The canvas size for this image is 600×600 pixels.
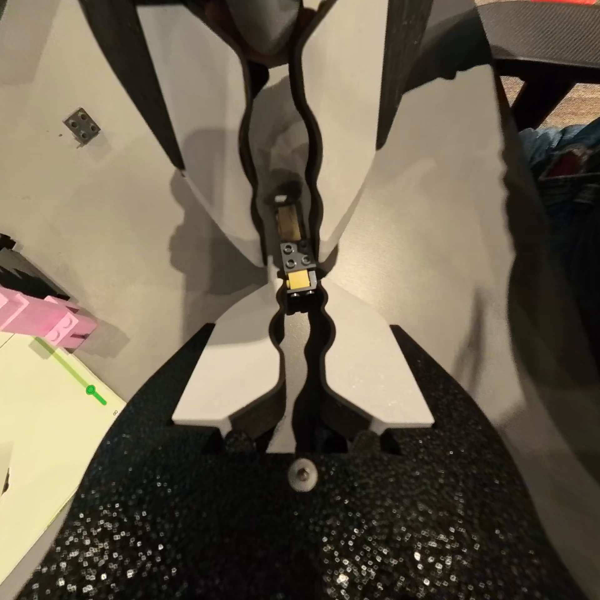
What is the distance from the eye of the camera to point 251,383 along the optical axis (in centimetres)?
7.2

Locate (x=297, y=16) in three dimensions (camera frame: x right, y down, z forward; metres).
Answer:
(-0.001, -0.102, 0.090)

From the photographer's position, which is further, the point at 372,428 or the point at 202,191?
the point at 202,191

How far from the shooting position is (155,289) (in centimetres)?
14.8

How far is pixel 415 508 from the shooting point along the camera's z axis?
1.79 inches

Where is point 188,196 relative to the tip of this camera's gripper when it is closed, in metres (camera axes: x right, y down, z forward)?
(-0.073, -0.059, 0.021)

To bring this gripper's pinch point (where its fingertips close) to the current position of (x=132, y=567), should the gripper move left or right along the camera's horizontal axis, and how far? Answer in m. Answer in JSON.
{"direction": "left", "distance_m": 0.026}

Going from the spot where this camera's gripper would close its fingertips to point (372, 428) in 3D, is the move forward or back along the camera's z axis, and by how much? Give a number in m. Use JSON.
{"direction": "back", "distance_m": 0.081}

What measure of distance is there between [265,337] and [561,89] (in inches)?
19.11

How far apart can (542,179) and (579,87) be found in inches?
61.36

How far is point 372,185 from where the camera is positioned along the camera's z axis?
0.545 feet

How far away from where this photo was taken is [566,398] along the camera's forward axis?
0.130 m

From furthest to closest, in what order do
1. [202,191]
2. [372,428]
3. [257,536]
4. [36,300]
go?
[36,300] → [202,191] → [372,428] → [257,536]

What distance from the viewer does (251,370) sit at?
3.02 inches

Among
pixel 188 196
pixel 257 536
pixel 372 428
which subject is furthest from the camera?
pixel 188 196

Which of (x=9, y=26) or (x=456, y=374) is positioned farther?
(x=9, y=26)

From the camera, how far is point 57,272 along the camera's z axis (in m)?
0.151

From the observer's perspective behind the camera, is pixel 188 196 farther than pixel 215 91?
Yes

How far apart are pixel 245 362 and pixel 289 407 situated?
6.4 centimetres

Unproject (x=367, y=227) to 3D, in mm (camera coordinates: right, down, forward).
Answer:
(42, -46, 158)

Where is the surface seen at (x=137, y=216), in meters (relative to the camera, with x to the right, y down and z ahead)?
(-0.104, -0.053, 0.161)

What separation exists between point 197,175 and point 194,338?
0.061m

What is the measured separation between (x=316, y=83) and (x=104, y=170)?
6.54 inches

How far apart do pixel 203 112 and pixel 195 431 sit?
0.096m

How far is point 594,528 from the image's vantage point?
11.5 cm

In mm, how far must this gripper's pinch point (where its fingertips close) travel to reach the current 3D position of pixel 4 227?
191

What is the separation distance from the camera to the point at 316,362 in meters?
0.136
